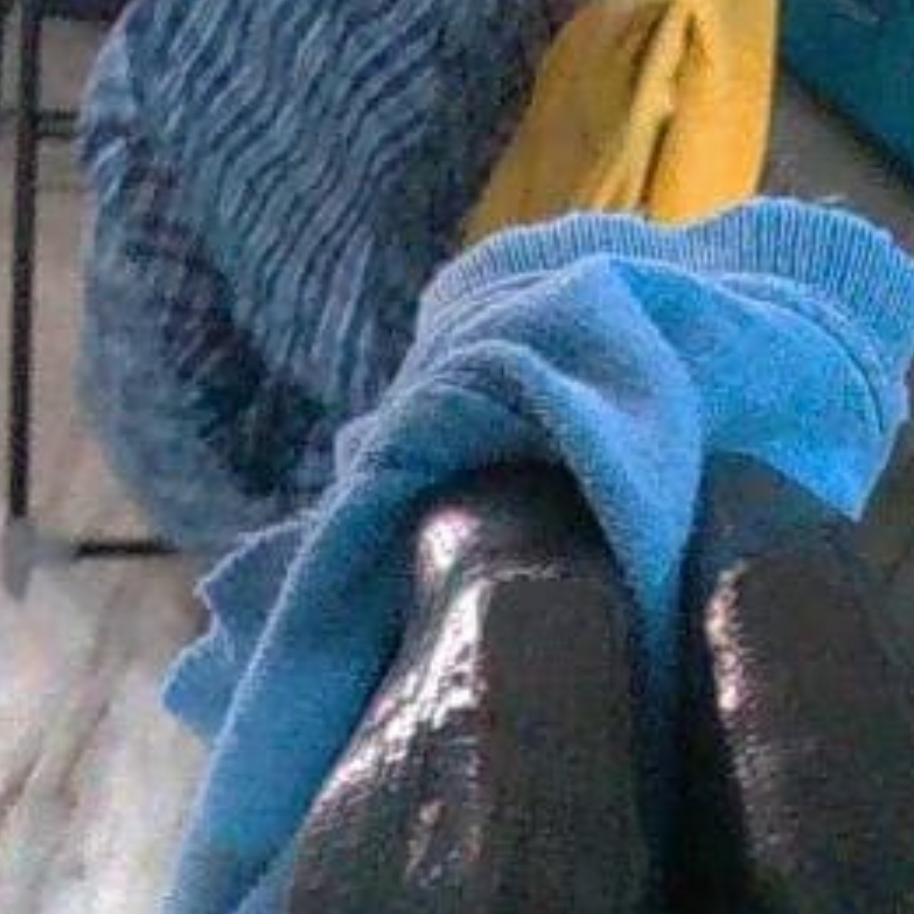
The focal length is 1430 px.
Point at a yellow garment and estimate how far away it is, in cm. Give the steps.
Position in the image: (646, 117)
Edges: (590, 3), (768, 86)
Apparent size = sqrt((768 - 590)^2 + (86 - 3)^2) = 196 px
True size: about 9.1 cm
Depth = focal length * true size / apparent size = 1430 * 9.1 / 196 = 66.4 cm
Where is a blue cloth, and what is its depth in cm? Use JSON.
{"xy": [302, 99], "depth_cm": 58.2}
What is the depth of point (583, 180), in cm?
64.5
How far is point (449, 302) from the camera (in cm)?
10.6
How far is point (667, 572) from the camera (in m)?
0.076
